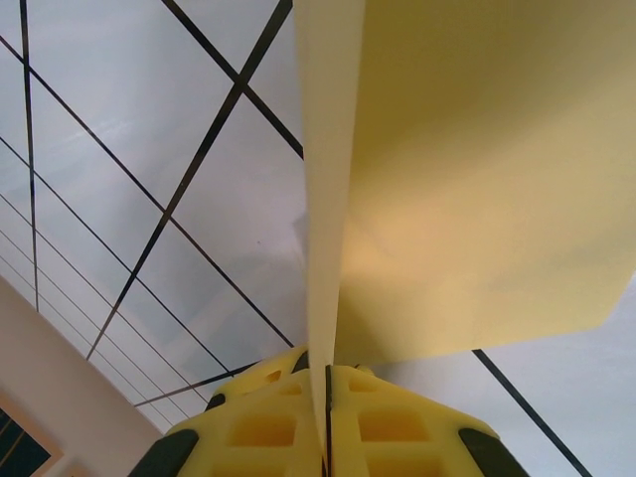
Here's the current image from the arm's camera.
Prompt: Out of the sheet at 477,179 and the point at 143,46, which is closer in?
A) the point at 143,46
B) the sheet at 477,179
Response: B)

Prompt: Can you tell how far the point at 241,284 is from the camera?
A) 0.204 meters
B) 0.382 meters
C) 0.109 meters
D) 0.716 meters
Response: A)

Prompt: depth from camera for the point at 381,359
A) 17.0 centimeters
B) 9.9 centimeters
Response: A)

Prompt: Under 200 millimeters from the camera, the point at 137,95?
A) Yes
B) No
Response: A)

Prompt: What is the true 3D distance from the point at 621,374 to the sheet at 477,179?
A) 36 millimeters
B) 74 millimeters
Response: B)

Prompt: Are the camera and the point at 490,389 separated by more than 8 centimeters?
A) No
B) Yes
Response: B)

